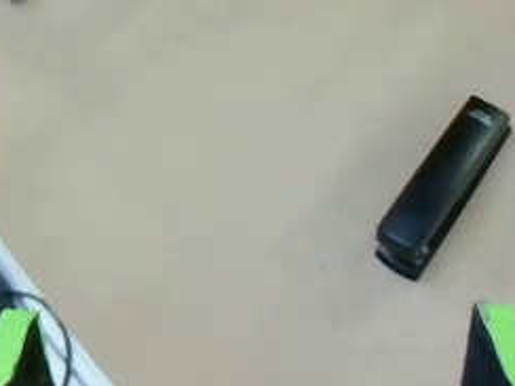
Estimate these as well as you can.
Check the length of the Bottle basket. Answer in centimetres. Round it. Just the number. Not in this picture
